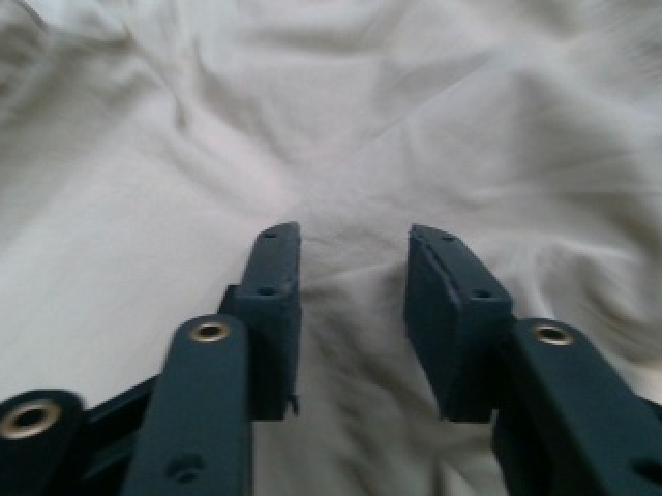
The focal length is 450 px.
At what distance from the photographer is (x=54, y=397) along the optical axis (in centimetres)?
6.0

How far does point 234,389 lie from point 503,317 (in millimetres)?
46

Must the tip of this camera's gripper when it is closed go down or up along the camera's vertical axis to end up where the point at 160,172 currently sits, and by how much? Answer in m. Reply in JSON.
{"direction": "up", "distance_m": 0.036}

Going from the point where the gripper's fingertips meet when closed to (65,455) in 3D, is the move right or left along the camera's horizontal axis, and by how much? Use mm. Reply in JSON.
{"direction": "left", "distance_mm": 37}

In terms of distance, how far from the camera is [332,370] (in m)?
0.129

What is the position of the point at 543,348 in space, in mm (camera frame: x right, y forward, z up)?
(32, 68, -15)

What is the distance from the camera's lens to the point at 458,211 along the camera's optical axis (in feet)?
0.530

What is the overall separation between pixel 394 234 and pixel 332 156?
42mm

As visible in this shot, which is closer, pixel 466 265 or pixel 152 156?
pixel 466 265

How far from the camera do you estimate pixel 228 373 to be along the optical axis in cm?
6.2

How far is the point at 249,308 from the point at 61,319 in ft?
0.341

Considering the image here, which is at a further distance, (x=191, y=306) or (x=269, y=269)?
(x=191, y=306)

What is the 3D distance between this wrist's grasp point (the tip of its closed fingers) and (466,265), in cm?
3.2

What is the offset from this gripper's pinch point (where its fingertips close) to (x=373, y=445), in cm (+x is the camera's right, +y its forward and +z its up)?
(0.5, 0.0, -4.3)

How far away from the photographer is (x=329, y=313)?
0.453ft

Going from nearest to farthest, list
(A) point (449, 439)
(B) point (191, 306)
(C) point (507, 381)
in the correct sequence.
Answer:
1. (C) point (507, 381)
2. (A) point (449, 439)
3. (B) point (191, 306)

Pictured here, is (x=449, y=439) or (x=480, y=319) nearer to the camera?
(x=480, y=319)

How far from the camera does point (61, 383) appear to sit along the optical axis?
0.427 feet

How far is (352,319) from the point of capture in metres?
0.133

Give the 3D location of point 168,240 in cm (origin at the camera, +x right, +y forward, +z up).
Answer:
(-6.0, 16.4, 0.3)

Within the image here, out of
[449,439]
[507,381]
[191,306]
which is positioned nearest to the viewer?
[507,381]

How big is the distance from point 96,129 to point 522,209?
0.565ft

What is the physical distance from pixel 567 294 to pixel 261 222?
0.340ft

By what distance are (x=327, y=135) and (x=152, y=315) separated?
0.094 m

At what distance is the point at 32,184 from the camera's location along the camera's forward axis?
0.573ft

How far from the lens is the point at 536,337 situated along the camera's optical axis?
2.80 inches

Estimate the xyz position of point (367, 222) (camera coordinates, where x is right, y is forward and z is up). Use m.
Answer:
(0.013, 0.158, 0.009)
